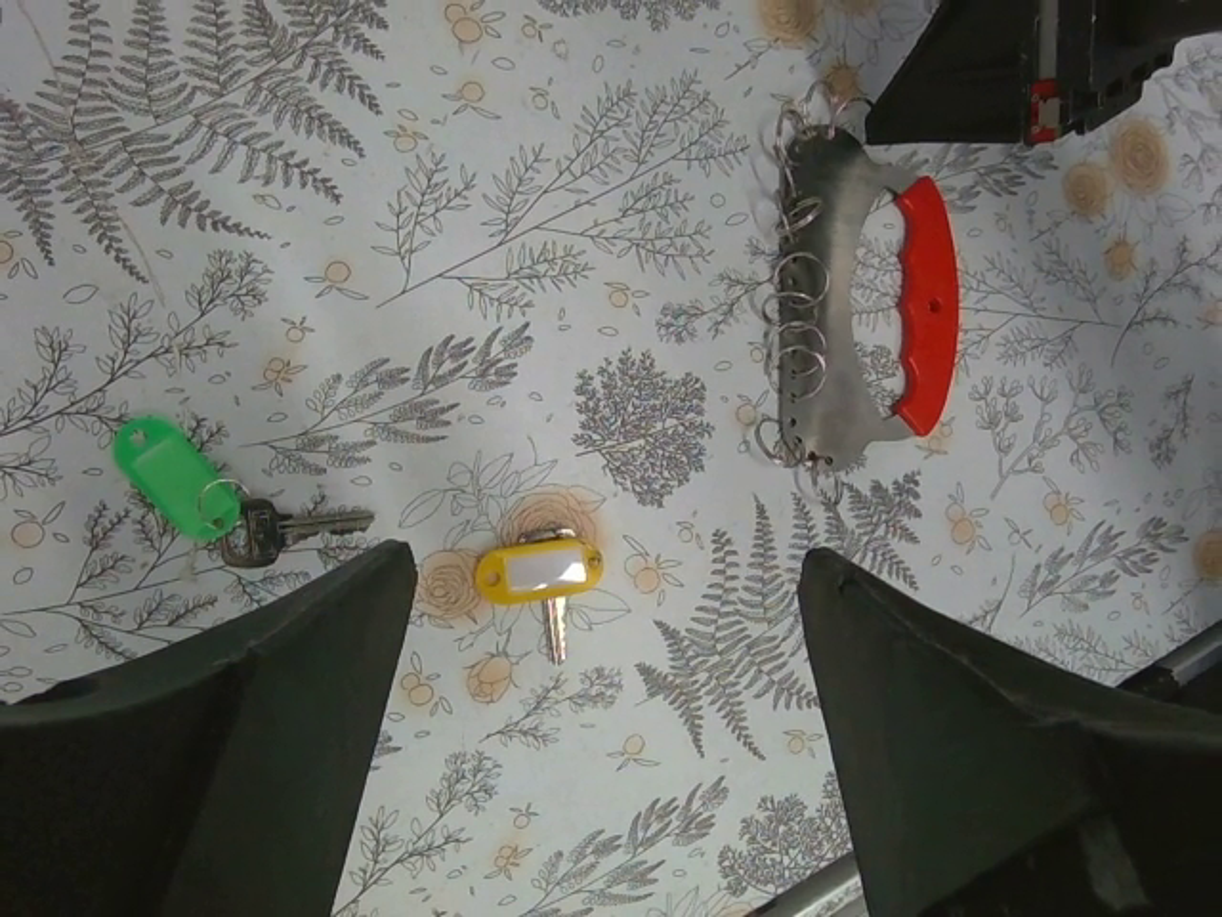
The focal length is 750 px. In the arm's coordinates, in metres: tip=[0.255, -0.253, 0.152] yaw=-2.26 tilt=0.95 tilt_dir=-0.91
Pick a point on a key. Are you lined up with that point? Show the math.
Key: at (264, 530)
Going straight down, the gripper lands at: (494, 532)
Error right in the picture: about -0.082 m
Error up in the picture: about 0.001 m
Picture right, in the arm's axes = (cos(yaw), sin(yaw)) = (cos(-2.26), sin(-2.26)) = (-0.636, -0.772)
Picture up, in the arm's axes = (-sin(yaw), cos(yaw)) = (0.772, -0.636)
Move = error right * picture right + error up * picture up = -0.082 * (-0.636, -0.772) + 0.001 * (0.772, -0.636) = (0.053, 0.063) m
Goal = tip + move = (0.255, -0.253) + (0.053, 0.063) = (0.308, -0.190) m
Distance to move = sqrt(0.053^2 + 0.063^2) = 0.082 m
Lined up (within 0.02 m)? 0.082 >= 0.02, so no
